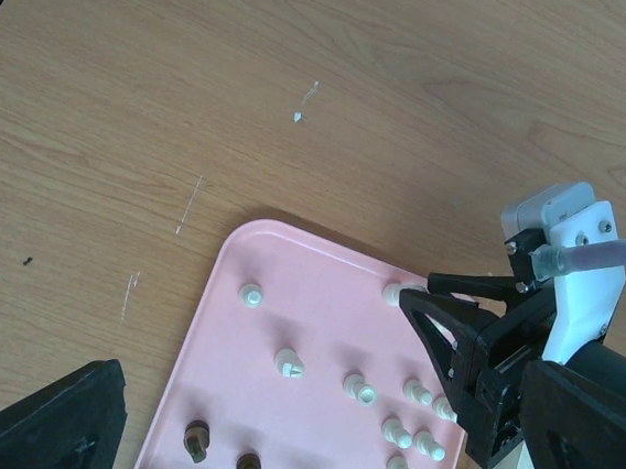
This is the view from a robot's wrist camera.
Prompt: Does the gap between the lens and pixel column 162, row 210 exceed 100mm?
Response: yep

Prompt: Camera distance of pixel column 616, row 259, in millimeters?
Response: 151mm

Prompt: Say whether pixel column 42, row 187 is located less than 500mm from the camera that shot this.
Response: yep

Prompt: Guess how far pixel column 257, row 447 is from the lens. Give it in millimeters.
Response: 304mm

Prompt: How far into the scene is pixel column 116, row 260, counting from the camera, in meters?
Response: 0.302m

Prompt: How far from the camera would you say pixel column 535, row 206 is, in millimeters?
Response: 184mm

